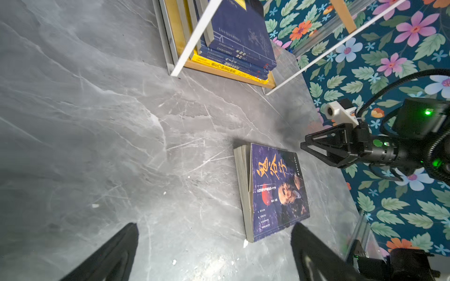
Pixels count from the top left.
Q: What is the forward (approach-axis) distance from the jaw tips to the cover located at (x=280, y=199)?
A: approximately 0.173 meters
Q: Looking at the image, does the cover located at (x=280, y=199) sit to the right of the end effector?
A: yes
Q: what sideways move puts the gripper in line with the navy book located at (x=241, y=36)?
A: right by 0.047 meters
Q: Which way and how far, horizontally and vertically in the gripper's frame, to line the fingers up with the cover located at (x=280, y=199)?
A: right by 0.134 meters, then down by 0.153 meters
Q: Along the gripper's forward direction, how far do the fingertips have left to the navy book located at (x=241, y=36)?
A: approximately 0.247 meters
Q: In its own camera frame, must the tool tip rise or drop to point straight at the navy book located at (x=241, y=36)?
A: up
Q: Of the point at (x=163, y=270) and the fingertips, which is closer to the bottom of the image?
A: the point at (x=163, y=270)
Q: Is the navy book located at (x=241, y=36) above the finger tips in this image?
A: yes
